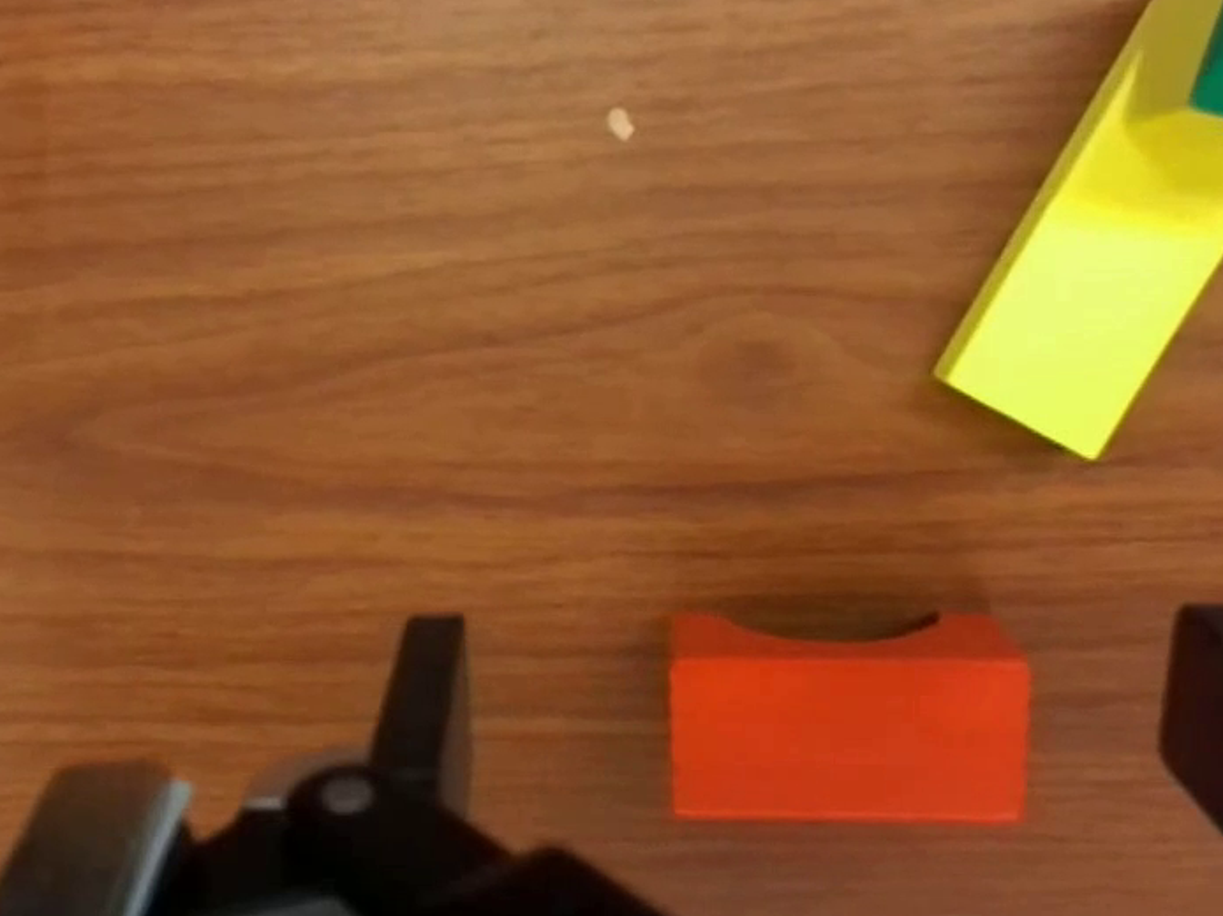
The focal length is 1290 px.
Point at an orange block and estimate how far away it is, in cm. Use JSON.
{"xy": [846, 733], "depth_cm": 22.0}
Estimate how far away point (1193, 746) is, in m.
0.154
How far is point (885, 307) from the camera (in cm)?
24.1
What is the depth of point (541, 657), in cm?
26.0
